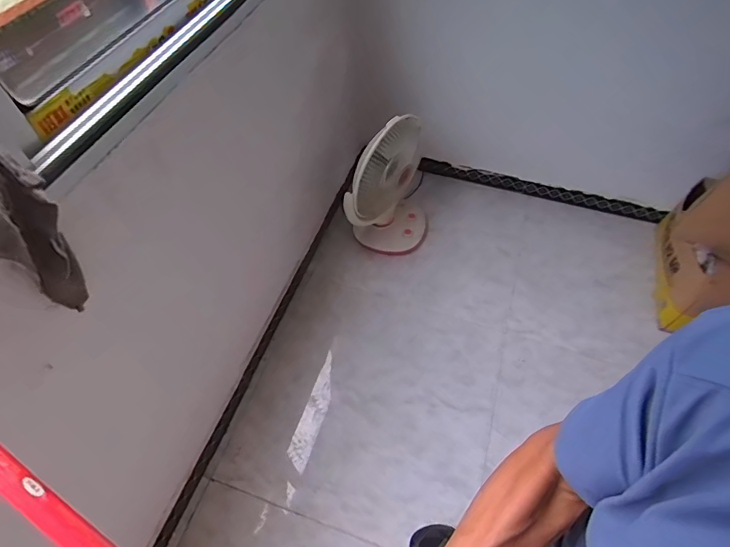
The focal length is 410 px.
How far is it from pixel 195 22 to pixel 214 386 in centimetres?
101.8

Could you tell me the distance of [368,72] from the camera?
60.68 inches

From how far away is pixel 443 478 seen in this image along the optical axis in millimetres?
1304

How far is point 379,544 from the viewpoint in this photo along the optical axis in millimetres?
1199

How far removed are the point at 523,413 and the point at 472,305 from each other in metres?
0.45

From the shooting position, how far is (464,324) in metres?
1.63

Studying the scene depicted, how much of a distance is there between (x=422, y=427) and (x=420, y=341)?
1.032 ft

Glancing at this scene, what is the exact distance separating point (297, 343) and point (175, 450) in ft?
1.70

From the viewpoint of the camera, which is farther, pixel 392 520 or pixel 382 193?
pixel 382 193

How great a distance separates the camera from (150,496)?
1148mm

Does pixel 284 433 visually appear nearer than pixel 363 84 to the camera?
Yes

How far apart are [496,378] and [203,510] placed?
1048 millimetres

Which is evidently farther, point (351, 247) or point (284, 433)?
point (351, 247)

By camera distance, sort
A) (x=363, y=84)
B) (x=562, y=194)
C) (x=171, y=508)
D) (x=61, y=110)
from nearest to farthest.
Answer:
(x=61, y=110) < (x=171, y=508) < (x=363, y=84) < (x=562, y=194)

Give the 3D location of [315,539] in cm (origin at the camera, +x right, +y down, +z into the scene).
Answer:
(-14.5, 77.6, 121.2)

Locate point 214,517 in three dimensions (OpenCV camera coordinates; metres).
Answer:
(-0.455, 0.735, 1.251)

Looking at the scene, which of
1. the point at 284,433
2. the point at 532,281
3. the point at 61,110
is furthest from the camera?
the point at 532,281

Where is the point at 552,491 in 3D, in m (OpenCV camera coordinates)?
(0.169, 0.196, 0.374)

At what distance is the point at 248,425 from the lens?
1389mm

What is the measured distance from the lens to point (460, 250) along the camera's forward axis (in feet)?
6.02

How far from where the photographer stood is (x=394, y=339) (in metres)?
1.58

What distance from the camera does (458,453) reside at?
1346mm

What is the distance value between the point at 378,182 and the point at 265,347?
0.73 m
